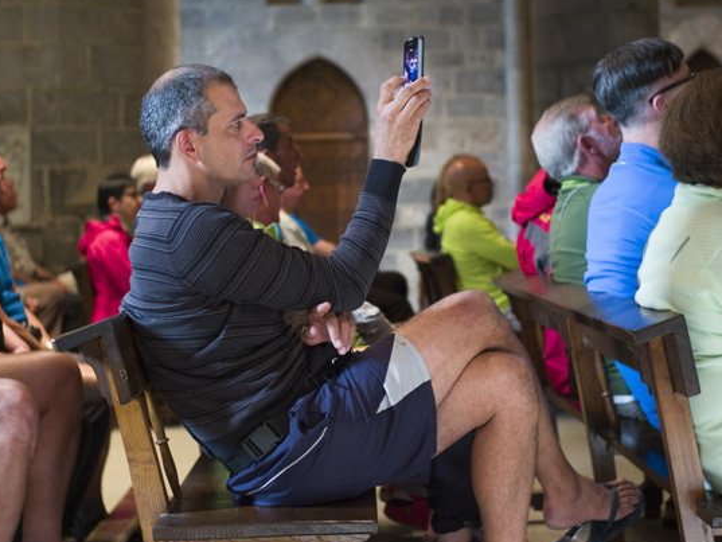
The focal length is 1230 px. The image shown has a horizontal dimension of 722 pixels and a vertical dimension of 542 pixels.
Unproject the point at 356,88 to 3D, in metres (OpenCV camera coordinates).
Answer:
(-0.04, -1.86, 12.40)

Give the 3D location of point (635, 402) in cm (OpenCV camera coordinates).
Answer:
(70, 34, 314)

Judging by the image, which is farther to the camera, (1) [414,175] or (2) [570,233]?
(1) [414,175]

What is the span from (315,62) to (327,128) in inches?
26.9

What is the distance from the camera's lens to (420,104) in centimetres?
238

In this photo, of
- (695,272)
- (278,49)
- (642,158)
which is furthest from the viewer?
(278,49)

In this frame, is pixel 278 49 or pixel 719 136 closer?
pixel 719 136

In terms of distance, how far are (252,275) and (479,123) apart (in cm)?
1023

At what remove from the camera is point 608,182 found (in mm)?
3006

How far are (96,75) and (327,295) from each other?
14.5ft

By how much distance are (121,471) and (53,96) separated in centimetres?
231

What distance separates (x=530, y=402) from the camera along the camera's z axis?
240cm

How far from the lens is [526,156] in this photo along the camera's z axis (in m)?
11.8

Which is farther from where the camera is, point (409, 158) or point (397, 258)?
point (397, 258)

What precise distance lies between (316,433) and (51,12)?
4506 millimetres

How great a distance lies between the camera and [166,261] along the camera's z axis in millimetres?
2248

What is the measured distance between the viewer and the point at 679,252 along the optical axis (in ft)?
7.65

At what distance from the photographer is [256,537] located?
216 cm

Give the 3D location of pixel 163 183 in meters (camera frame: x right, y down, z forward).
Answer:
(-0.38, -0.17, 2.37)

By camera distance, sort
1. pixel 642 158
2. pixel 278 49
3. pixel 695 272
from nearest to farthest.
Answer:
pixel 695 272
pixel 642 158
pixel 278 49

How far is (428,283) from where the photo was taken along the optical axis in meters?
5.34

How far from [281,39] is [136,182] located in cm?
693

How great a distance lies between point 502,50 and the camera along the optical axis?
40.2ft
